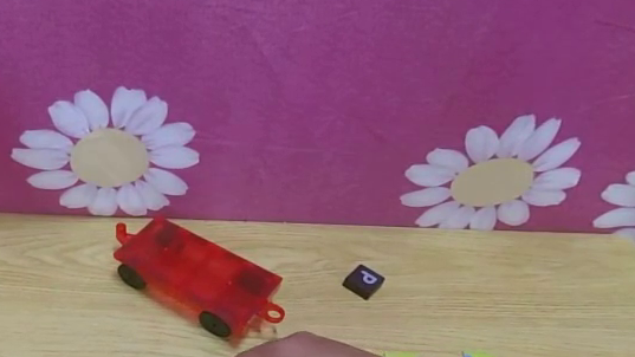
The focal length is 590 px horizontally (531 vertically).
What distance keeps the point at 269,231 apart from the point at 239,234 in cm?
3.6

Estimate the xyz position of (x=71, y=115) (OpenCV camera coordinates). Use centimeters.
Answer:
(-22.6, -6.7, 52.2)

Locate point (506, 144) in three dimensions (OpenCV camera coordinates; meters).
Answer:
(0.176, -0.035, 0.643)

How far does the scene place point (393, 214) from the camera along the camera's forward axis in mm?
706

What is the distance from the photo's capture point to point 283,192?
656 millimetres

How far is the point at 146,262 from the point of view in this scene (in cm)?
55.3

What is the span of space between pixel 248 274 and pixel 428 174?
8.95 inches

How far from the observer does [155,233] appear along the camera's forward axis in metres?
0.583

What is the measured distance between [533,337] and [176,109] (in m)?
0.419

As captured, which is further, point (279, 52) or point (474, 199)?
point (474, 199)

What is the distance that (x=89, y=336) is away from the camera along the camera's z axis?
511 millimetres

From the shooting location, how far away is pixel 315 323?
0.591 metres

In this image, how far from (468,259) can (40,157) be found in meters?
0.471

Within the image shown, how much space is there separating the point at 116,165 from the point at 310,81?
0.211 meters

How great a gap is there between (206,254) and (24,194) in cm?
21.2

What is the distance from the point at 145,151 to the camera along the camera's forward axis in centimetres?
57.7

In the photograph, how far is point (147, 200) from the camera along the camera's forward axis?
62.7cm

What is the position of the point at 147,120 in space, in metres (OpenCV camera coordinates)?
(-0.160, -0.062, 0.551)

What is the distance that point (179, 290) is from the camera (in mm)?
541
